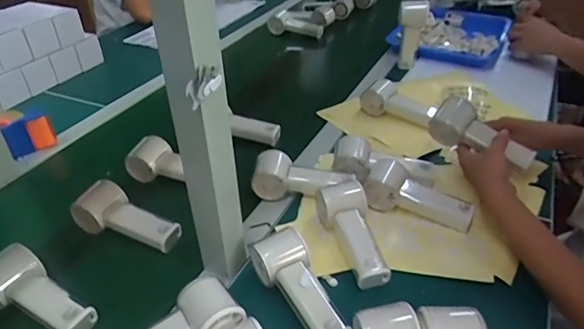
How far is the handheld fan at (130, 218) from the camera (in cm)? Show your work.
Edge pixels: (80, 195), (169, 251)
True size ≈ 14.6 cm
Apparent size = √((169 − 80)² + (251 − 195)²) = 105 px
Focal length ≈ 450 px
Distance = focal length × true size / apparent size = 450 × 14.6 / 105 = 62.6 cm
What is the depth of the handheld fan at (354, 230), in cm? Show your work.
Edge pixels: (333, 184), (367, 289)
True size ≈ 14.4 cm
Apparent size = √((367 − 333)² + (289 − 184)²) = 110 px
Distance = focal length × true size / apparent size = 450 × 14.4 / 110 = 58.9 cm
